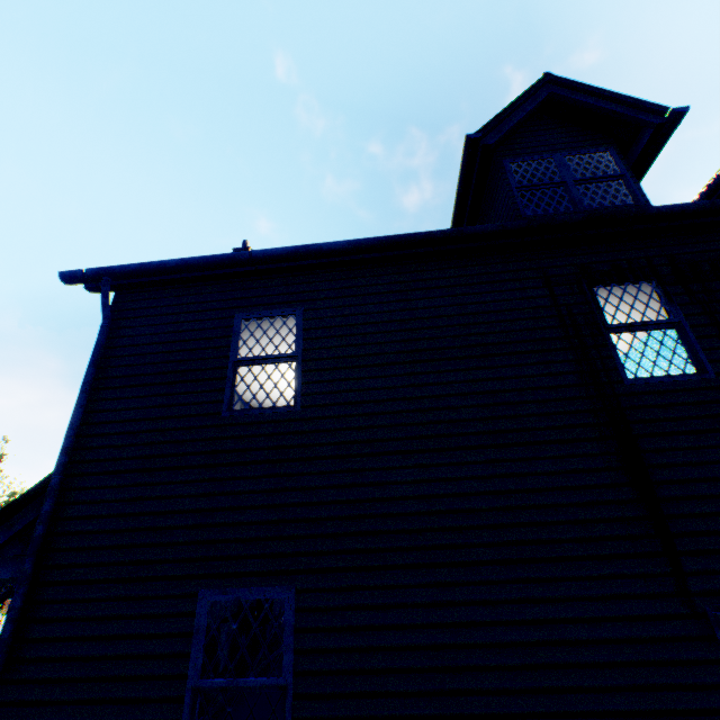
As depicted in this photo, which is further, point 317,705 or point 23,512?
point 23,512

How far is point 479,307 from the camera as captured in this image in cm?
502

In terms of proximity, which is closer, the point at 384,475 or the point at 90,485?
the point at 384,475

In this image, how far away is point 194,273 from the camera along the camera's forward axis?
5.62 metres

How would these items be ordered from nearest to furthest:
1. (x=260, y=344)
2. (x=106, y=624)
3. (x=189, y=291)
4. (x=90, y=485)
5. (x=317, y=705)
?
(x=317, y=705), (x=106, y=624), (x=90, y=485), (x=189, y=291), (x=260, y=344)

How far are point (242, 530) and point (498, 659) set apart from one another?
111 inches

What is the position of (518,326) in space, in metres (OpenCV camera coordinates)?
(2.12, -0.45, 4.83)

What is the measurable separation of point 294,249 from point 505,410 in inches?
143

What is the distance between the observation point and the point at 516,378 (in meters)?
4.51

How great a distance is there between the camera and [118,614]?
3787mm

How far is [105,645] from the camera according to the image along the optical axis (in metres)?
3.68

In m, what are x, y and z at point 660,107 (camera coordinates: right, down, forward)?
(4.94, -4.15, 5.91)

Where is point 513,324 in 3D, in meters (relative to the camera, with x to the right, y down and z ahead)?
(2.07, -0.48, 4.85)

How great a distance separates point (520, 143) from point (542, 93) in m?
0.85

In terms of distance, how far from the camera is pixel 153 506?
13.9 ft

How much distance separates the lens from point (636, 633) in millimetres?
3307

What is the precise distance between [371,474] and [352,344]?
1739 mm

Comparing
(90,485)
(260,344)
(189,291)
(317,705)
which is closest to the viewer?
(317,705)

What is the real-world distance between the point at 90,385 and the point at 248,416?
236 centimetres

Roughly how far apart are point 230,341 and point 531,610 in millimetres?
4744

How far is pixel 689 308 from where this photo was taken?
15.4 ft

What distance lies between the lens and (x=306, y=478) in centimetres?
422

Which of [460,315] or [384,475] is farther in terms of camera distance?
[460,315]
